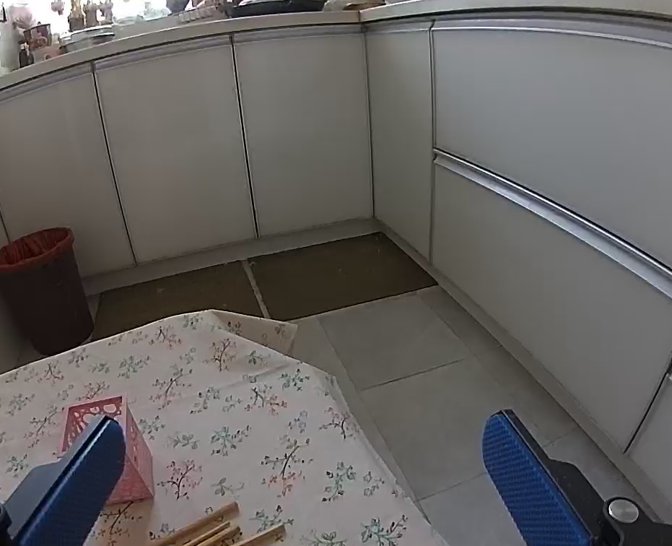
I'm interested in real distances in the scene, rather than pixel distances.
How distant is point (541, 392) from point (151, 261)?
1183 mm

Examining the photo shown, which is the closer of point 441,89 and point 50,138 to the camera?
point 441,89

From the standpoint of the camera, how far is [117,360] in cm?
61.7

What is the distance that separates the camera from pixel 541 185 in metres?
0.73

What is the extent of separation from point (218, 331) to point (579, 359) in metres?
0.62

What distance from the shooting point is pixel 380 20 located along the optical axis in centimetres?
111.1

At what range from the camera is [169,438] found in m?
0.50

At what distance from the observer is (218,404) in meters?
0.55

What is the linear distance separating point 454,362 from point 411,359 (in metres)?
0.10

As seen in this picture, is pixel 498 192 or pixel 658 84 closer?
pixel 658 84

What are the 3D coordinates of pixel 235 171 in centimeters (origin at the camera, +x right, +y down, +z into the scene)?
(-30.1, -31.0, 130.6)

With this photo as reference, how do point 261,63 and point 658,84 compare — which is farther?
point 261,63

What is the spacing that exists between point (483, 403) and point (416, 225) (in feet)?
1.84

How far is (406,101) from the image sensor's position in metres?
1.13

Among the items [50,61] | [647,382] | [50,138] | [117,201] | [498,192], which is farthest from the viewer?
[117,201]

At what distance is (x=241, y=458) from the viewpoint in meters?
0.47

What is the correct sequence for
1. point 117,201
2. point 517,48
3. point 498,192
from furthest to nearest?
1. point 117,201
2. point 498,192
3. point 517,48

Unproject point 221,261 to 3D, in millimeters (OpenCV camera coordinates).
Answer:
(-380, -41, 1446)

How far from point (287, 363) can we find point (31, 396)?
1.340 ft

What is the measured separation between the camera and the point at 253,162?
1311 millimetres

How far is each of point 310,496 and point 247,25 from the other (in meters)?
1.18

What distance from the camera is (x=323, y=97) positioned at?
1286mm

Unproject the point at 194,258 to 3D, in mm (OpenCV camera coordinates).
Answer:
(-460, -51, 1403)
